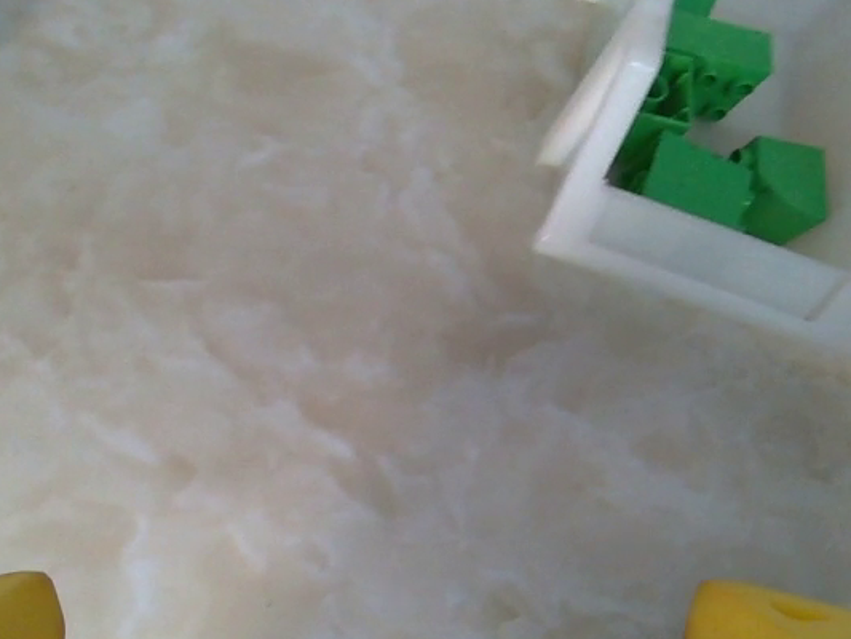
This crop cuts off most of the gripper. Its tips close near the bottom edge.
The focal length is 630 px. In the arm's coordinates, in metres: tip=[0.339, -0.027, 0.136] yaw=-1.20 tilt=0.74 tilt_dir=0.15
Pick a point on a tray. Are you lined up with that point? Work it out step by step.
Tray: at (682, 256)
Spot straight below the gripper: (299, 577)
Error right in the image ≈ 0.126 m
Error up in the image ≈ 0.109 m
Image right, in the arm's axes = (cos(yaw), sin(yaw)) = (cos(-1.20), sin(-1.20)) = (0.362, -0.932)
Image up, in the arm's axes = (-sin(yaw), cos(yaw)) = (0.932, 0.362)
Move = error right × image right + error up × image up = 0.126 × (0.362, -0.932) + 0.109 × (0.932, 0.362) = (0.147, -0.078) m
Goal = tip + move = (0.339, -0.027) + (0.147, -0.078) = (0.486, -0.105) m
Distance to move = √(0.147² + (-0.078)²) = 0.166 m
Lined up (within 0.02 m)? 0.166 ≥ 0.02, so no
